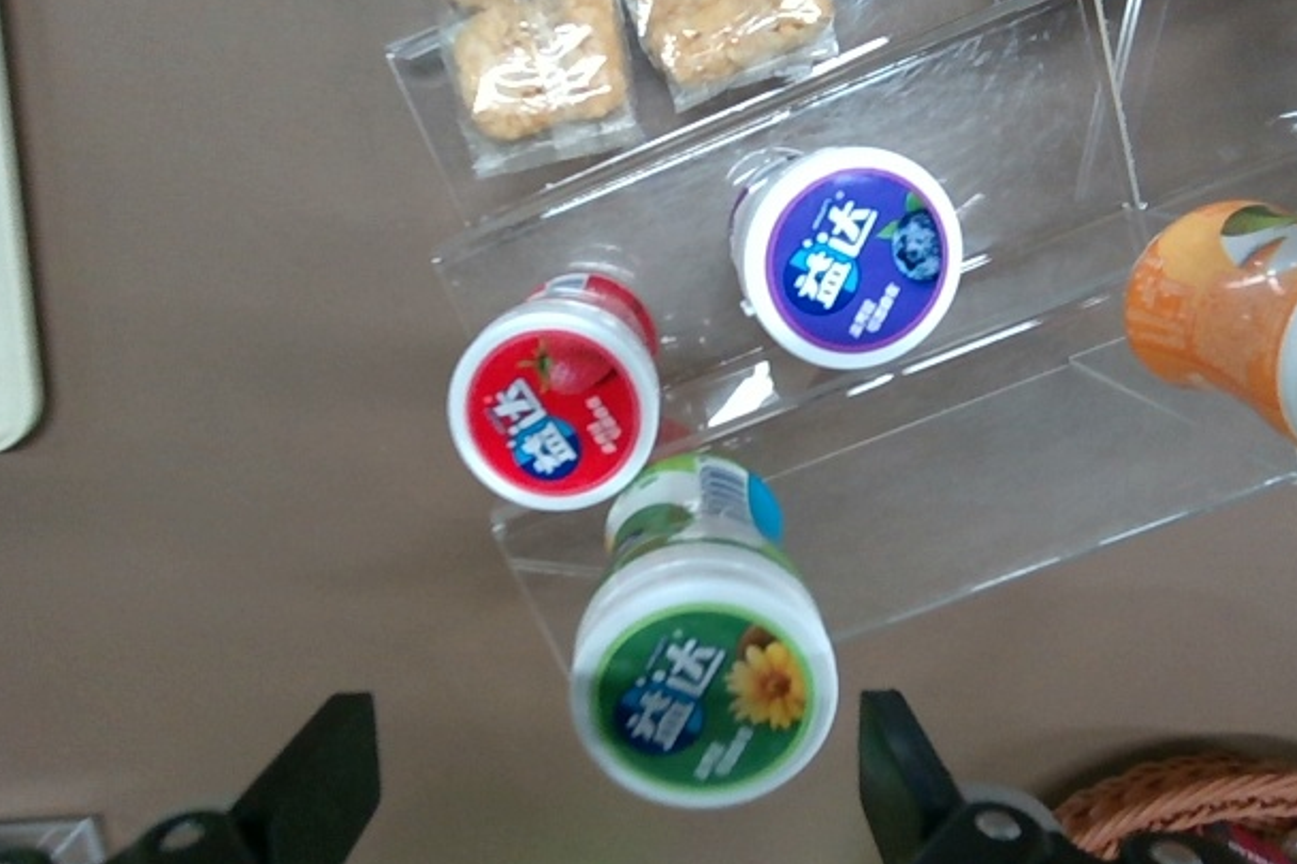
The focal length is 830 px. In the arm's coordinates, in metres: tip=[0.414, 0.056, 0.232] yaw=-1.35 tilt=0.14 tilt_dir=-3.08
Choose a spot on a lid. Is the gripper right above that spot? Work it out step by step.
Lid: at (705, 675)
Going straight down, the gripper lands at: (629, 670)
Offset right in the image ≈ 0.015 m
Offset up in the image ≈ -0.001 m
Image right, in the arm's axes = (cos(yaw), sin(yaw)) = (cos(-1.35), sin(-1.35)) = (0.219, -0.976)
Image up, in the arm's axes = (-sin(yaw), cos(yaw)) = (0.976, 0.219)
Move = offset right · image right + offset up · image up = 0.015 · (0.219, -0.976) + (-0.001) · (0.976, 0.219) = (0.002, -0.015) m
New position = tip + move = (0.414, 0.056) + (0.002, -0.015) = (0.416, 0.041) m
Length of the move = √(0.002² + (-0.015)²) = 0.015 m
Lined up (within 0.02 m)? 0.015 < 0.02, so yes
